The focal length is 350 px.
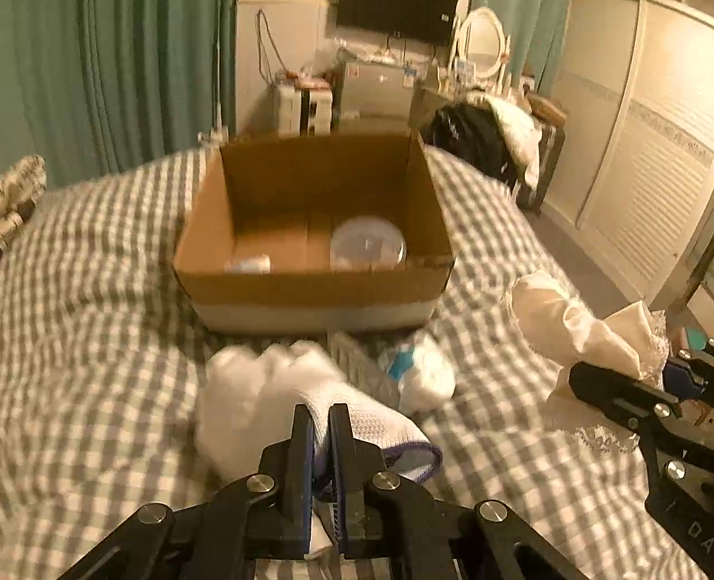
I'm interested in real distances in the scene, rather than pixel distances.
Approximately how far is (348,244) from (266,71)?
1.961 m

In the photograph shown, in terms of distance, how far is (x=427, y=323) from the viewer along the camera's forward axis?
324mm

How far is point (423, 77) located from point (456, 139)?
1115mm

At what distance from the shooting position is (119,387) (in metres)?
0.197

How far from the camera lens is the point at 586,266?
6.442 feet

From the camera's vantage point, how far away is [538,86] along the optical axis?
81.20 inches

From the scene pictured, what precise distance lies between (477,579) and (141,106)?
2.333 metres

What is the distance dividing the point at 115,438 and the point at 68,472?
4.1 centimetres

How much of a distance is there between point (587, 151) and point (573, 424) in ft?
8.514

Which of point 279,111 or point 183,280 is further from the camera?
point 279,111

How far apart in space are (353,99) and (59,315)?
1.718m

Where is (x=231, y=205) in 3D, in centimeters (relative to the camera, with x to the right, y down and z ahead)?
(-14.5, -10.3, 38.7)

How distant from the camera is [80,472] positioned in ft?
0.446

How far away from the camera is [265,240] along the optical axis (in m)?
0.395

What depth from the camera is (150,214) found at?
36.0 cm

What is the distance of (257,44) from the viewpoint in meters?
1.586

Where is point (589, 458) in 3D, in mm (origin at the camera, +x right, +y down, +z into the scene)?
(163, 107, 178)

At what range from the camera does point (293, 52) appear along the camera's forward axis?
1661 mm

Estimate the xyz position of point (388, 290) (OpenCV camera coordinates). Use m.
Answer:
(0.024, 0.000, 0.267)

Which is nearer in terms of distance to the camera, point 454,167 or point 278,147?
point 278,147

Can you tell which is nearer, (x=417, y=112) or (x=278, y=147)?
(x=278, y=147)

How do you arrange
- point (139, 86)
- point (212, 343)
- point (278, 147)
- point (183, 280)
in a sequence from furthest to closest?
point (139, 86)
point (278, 147)
point (212, 343)
point (183, 280)

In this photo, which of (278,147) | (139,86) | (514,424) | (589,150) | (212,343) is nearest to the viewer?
(514,424)
